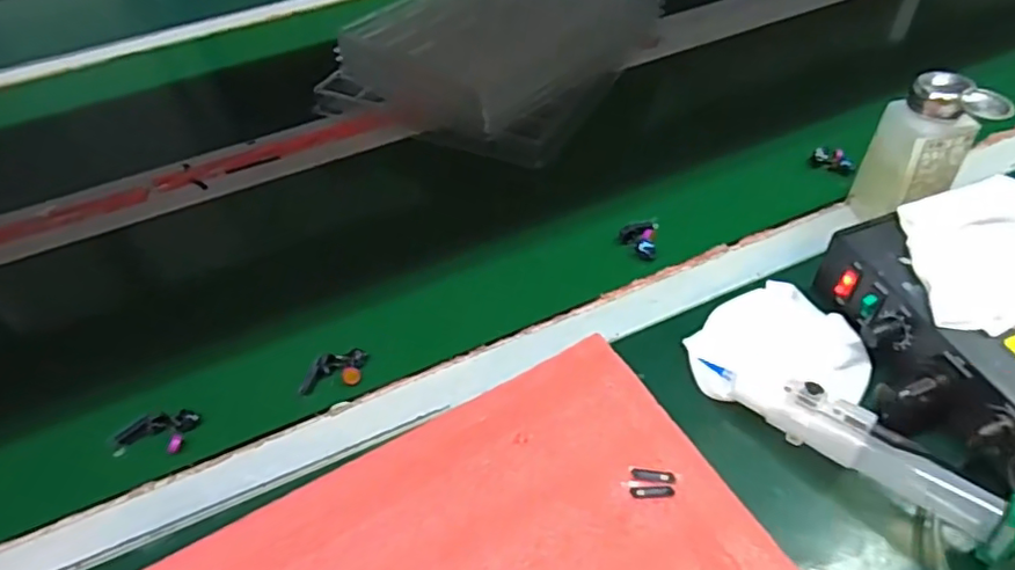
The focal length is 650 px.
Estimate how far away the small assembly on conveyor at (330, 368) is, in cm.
49.5
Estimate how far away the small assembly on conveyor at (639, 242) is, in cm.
56.2
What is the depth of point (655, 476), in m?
0.407
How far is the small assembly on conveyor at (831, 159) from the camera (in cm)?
61.5
